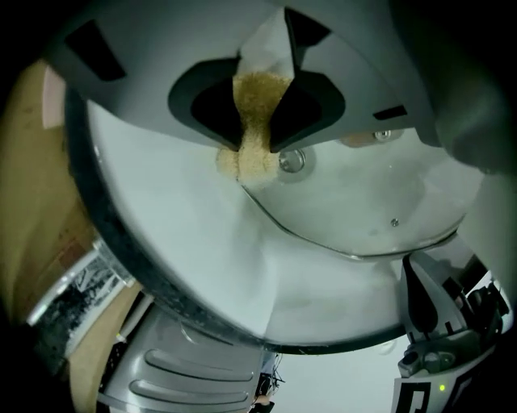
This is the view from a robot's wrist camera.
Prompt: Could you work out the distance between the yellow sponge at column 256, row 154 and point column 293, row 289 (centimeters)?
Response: 19.8

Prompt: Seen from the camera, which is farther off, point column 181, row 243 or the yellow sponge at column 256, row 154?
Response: yellow sponge at column 256, row 154

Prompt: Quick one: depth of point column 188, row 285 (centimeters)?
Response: 7.3

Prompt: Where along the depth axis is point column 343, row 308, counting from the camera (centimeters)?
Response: 12.5

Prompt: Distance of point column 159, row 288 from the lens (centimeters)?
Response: 5.1

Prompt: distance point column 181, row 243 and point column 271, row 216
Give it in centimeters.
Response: 12.6

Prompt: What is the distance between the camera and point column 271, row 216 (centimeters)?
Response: 17.8

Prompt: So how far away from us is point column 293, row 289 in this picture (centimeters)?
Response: 17.1

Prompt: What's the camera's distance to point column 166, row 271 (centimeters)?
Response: 6.1

